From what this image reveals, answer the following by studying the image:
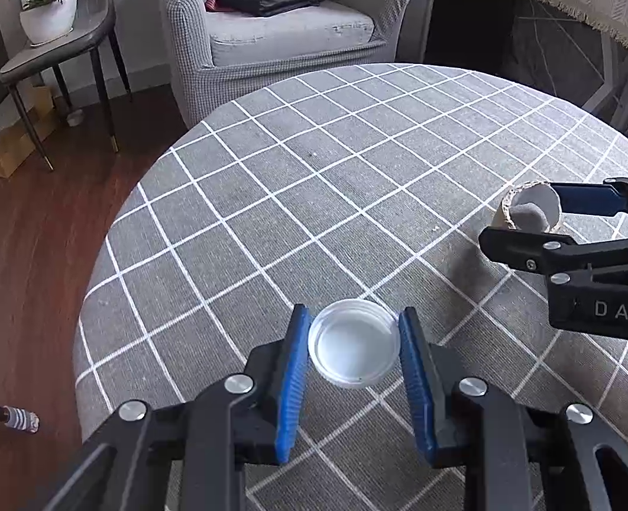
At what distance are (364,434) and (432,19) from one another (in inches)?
60.30

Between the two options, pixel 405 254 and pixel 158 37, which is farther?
pixel 158 37

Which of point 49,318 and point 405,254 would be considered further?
point 49,318

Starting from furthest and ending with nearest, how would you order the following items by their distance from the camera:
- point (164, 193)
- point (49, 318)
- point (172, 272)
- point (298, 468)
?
point (49, 318), point (164, 193), point (172, 272), point (298, 468)

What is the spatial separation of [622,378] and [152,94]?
1662 mm

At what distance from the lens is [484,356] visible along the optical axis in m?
0.145

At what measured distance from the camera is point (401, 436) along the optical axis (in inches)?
5.02

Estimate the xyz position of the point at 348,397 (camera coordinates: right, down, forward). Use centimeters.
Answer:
(1.3, 5.7, 13.9)

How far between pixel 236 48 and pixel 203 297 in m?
0.847

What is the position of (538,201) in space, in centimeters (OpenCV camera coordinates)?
(13.2, -3.0, 18.4)

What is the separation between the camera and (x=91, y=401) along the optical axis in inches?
5.21

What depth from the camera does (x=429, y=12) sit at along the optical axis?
1.164m

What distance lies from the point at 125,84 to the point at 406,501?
163.5cm

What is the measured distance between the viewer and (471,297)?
0.538 feet

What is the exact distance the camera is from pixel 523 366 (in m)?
0.140

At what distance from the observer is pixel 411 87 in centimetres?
29.2

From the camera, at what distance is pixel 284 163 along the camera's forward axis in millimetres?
225
